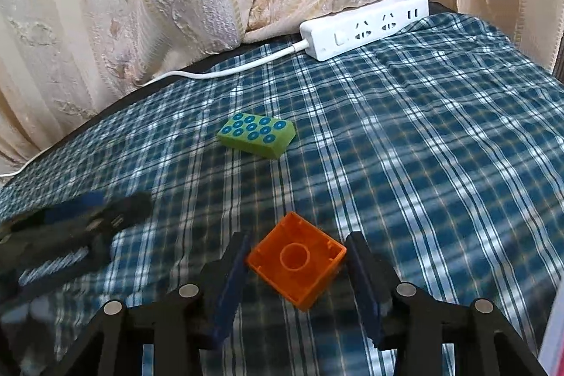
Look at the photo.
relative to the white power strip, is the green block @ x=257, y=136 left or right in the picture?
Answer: Left
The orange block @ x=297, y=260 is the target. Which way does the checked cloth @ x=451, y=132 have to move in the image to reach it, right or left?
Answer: Left
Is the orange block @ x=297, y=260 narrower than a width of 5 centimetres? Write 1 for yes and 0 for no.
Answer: 1
